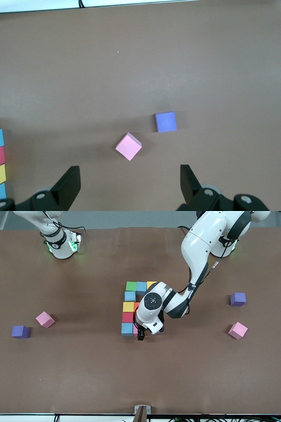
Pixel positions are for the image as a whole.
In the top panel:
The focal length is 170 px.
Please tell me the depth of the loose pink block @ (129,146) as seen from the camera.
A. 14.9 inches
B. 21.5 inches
B. 21.5 inches

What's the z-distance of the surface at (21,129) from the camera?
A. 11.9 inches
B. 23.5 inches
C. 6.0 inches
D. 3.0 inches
B. 23.5 inches

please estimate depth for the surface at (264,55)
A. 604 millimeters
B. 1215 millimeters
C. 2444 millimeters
A. 604 millimeters

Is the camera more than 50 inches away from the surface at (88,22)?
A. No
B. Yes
A. No

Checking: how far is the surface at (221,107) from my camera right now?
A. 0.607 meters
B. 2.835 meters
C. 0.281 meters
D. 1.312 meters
A. 0.607 meters

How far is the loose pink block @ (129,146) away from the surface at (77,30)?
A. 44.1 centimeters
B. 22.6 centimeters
A. 44.1 centimeters

